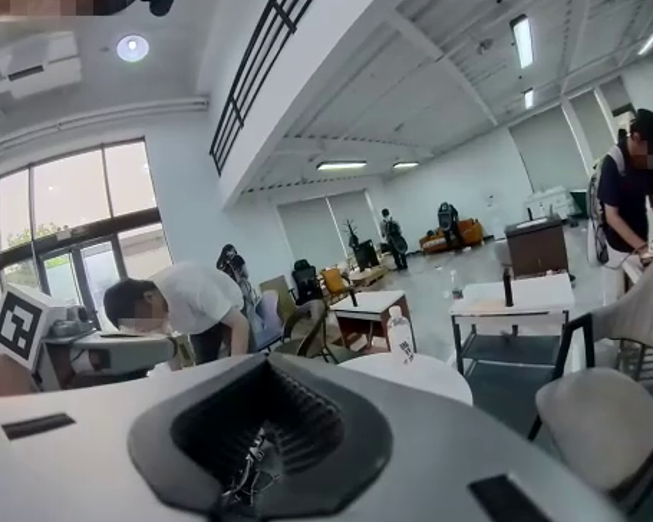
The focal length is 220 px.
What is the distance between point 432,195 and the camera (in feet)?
18.870

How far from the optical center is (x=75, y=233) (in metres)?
2.345

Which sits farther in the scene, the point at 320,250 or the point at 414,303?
the point at 320,250

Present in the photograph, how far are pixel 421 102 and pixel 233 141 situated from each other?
305.6cm

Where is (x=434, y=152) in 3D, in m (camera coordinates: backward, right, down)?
(-5.563, 3.084, -2.892)

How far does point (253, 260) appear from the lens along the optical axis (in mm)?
4338

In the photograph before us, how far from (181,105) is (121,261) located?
3.603m

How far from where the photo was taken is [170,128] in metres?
3.419

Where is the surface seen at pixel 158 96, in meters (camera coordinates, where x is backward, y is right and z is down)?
(-2.840, -3.226, -3.414)

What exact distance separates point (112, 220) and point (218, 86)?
11.125 ft

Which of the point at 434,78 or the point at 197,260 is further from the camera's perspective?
the point at 197,260

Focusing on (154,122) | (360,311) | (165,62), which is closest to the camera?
(360,311)

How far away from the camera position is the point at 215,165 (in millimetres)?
3963

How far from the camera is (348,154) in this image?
4111 millimetres

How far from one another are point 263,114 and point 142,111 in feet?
10.831

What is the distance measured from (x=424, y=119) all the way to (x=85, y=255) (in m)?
6.984

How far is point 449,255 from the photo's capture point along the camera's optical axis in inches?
213.08

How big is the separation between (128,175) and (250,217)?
2.814 metres

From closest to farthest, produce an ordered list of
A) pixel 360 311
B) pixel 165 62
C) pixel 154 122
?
1. pixel 360 311
2. pixel 165 62
3. pixel 154 122

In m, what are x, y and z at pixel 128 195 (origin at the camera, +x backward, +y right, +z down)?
(-3.043, -3.865, -1.303)

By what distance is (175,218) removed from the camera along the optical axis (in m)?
3.475

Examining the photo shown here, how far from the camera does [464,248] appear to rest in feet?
18.260

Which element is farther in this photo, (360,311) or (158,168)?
(158,168)
